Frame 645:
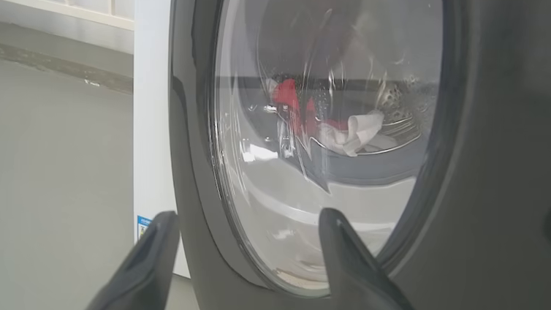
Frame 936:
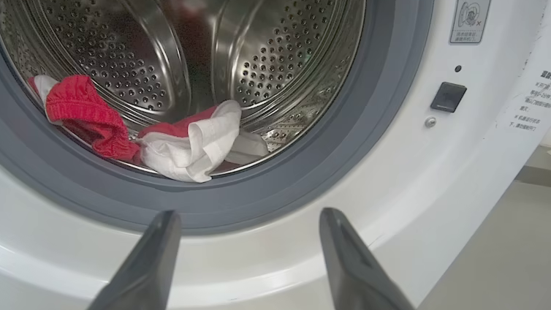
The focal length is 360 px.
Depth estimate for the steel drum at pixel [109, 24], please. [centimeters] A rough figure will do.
Maybe 46 cm.

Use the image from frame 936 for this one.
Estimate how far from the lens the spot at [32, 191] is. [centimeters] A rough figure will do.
That's 25 cm.

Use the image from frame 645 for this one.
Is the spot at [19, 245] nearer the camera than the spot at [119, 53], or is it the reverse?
The spot at [19, 245] is in front.

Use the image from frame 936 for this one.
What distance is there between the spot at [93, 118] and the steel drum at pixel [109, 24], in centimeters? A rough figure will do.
22 cm or so.

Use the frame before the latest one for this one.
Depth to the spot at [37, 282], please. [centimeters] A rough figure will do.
The camera is 58 cm from the spot at [37, 282].

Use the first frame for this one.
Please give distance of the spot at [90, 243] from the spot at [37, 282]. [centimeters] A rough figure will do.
It's about 12 cm.

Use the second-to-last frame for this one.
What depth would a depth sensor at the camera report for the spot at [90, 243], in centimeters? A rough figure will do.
68 cm or so.

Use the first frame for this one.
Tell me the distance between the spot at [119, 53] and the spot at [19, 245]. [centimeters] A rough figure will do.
Around 85 cm, point to point.

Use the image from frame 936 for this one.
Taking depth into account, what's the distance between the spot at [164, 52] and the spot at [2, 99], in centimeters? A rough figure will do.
Best guess: 29 cm.

